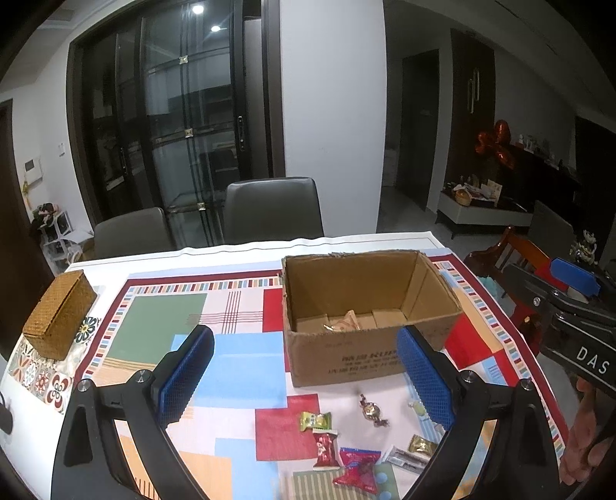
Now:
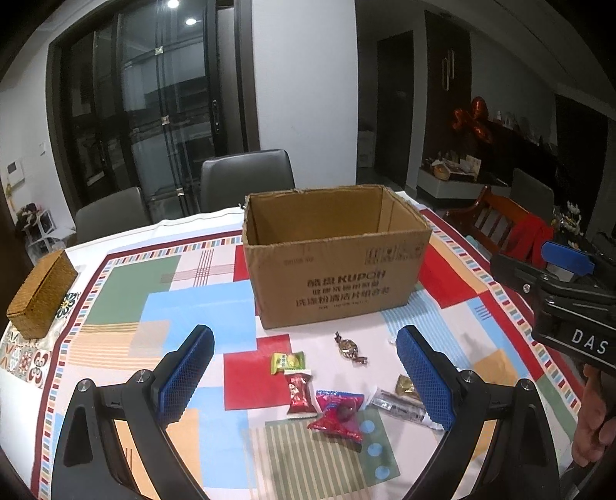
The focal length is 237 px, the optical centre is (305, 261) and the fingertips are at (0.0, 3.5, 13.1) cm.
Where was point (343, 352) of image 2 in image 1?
[367, 414]
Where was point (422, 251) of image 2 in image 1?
[451, 328]
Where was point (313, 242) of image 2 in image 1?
[353, 332]
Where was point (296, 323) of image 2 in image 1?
[325, 383]
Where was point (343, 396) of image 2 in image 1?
[363, 453]
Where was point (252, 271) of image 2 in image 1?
[292, 348]
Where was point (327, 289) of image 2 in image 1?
[359, 362]
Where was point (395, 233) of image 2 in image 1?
[428, 319]
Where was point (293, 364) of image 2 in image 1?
[321, 424]
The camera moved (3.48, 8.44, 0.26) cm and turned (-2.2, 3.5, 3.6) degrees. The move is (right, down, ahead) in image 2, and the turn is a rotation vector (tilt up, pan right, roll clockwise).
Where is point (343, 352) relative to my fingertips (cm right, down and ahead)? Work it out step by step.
In image 1: (367, 414)
Lens distortion: too large to triangulate
Depth ~ 28.8 cm
Right of the camera ~ 5.0 cm
Down from the camera ~ 11.7 cm
Offset = (right, down, depth) - fingertips = (5.0, 11.7, 28.8) - (0.0, 3.5, 13.1) = (5.0, 8.2, 15.7) cm
Between the fingers? no
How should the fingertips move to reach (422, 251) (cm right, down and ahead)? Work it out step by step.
In image 1: (451, 328)
Lens distortion: too large to triangulate
Depth ~ 28.4 cm
Right of the camera ~ 15.4 cm
Down from the camera ~ -1.3 cm
Offset = (right, down, depth) - fingertips = (15.4, -1.3, 28.4) - (0.0, 3.5, 13.1) = (15.4, -4.8, 15.3) cm
Between the fingers? no
